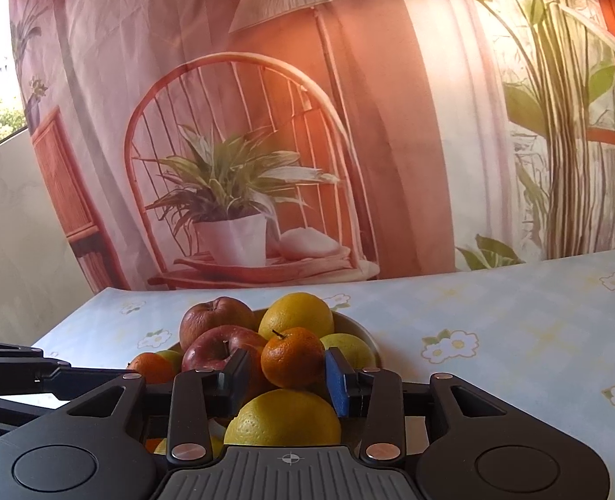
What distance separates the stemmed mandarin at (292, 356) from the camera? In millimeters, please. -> Approximately 160 mm.
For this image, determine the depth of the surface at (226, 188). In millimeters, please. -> Approximately 478 mm.
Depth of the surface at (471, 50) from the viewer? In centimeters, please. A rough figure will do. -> Approximately 30 cm.
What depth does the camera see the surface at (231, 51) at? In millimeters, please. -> Approximately 378 mm.
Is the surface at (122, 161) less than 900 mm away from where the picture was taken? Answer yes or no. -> Yes.
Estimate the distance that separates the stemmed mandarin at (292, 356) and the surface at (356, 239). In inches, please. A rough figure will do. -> Approximately 12 in.
